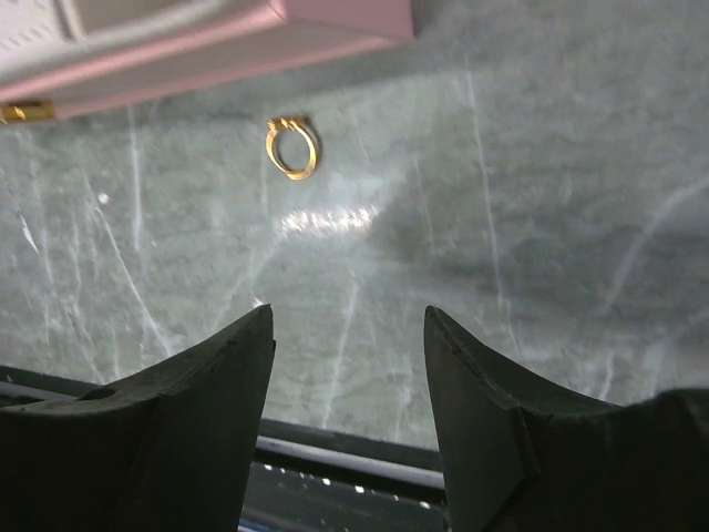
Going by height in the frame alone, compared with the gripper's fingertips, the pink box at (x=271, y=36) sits higher.
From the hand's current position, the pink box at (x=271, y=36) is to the left.
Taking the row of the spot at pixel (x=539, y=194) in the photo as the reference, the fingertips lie below it.
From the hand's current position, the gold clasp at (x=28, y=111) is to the left.
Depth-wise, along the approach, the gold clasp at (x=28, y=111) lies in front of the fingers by 3 cm.
